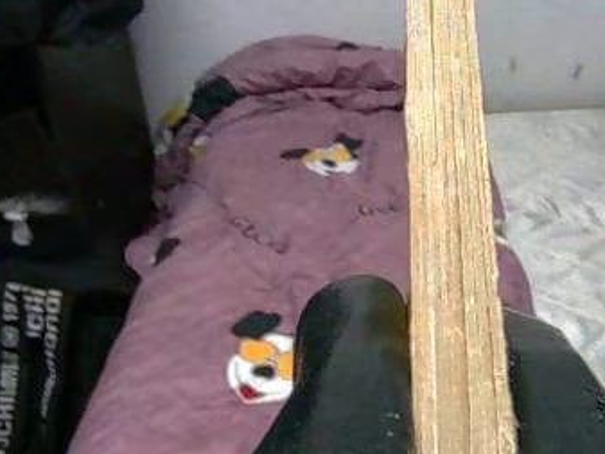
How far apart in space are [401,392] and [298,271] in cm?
79.7

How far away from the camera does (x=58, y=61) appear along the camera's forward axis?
1.03 metres

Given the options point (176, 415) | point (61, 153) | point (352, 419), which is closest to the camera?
point (352, 419)

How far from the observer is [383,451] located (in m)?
0.06

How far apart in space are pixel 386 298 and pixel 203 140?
119.4 centimetres

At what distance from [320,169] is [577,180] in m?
0.39

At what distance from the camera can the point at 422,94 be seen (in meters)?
0.10

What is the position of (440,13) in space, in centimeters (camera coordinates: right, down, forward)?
(2.1, -3.2, 10.9)

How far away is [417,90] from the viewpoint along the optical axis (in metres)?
0.10

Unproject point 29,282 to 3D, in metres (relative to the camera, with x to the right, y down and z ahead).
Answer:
(-0.388, 0.082, 1.086)

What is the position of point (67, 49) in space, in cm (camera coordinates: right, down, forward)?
(-31.9, -24.2, 105.9)

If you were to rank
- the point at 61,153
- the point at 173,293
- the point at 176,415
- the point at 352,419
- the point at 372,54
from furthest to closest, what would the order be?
the point at 372,54 > the point at 61,153 > the point at 173,293 > the point at 176,415 > the point at 352,419

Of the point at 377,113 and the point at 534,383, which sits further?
the point at 377,113

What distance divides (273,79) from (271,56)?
0.04 m

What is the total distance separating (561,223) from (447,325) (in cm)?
95.1

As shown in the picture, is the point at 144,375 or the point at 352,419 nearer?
the point at 352,419

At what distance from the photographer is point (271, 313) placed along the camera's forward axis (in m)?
0.80

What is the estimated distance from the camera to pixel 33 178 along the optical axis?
3.544 feet

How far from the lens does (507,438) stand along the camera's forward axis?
0.204ft

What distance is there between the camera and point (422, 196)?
3.44 inches

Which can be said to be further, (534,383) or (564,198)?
(564,198)

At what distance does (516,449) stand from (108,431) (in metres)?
0.67

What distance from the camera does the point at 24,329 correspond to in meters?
1.09
